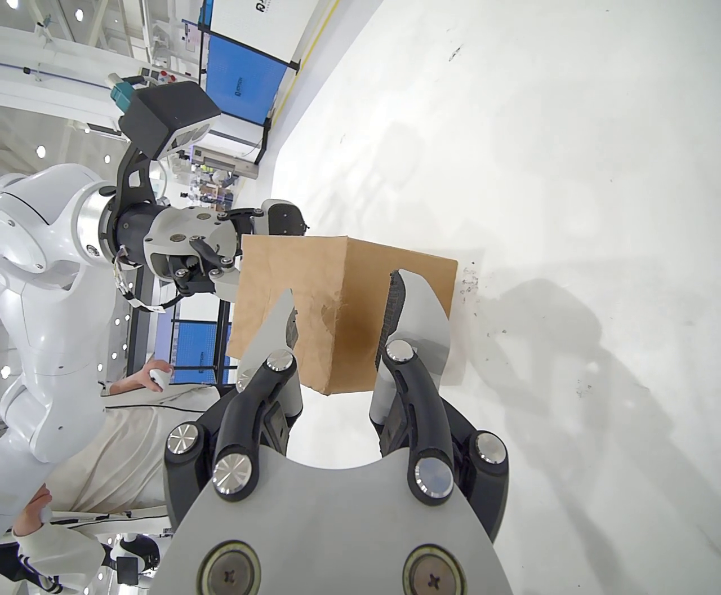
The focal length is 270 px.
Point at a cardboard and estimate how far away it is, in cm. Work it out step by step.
Location: (339, 279)
Endpoints: (328, 394), (352, 239)
Size in the image = sqrt((352 - 328)**2 + (394 - 239)**2) = 157 px
Real size ~ 7.6 cm
Depth = focal length * real size / size in the image = 270 * 7.6 / 157 = 13.1 cm
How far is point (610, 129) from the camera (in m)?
0.101
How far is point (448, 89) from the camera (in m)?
0.189
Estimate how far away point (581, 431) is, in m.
0.103
